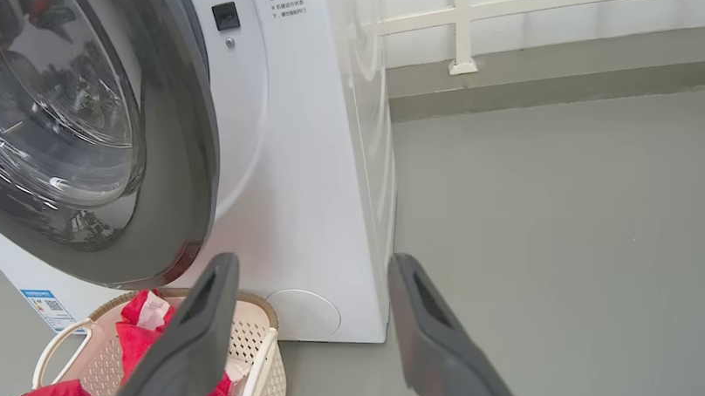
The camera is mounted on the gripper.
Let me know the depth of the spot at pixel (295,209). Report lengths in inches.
The camera is 19.4 in from the spot at pixel (295,209).
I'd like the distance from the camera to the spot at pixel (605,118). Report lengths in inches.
44.5 in from the camera.
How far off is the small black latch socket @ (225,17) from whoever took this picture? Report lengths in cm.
Estimated at 40.0 cm.
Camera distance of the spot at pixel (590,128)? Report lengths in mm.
I'd estimate 1098 mm.
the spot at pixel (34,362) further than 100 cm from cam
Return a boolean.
false
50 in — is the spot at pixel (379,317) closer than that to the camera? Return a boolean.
true
